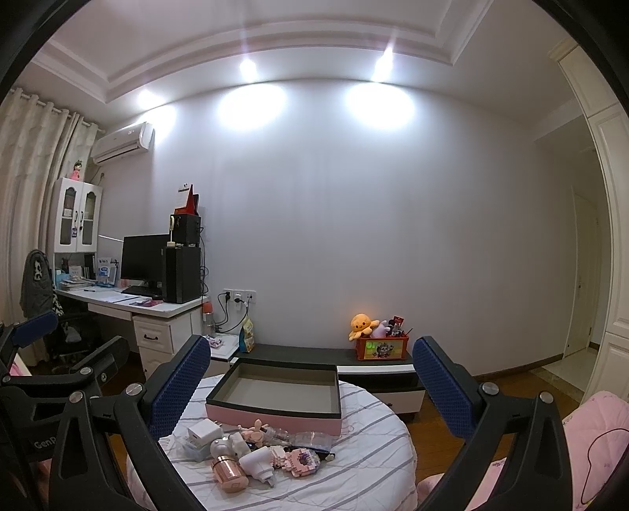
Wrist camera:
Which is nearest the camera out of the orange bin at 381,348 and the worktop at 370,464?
The worktop.

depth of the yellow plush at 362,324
1.48 m.

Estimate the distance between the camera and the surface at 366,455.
0.33 m.

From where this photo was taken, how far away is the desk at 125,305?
1.18 m.

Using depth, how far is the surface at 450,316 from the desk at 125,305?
2.26 m.

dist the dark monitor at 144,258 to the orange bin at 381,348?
1.83 m.

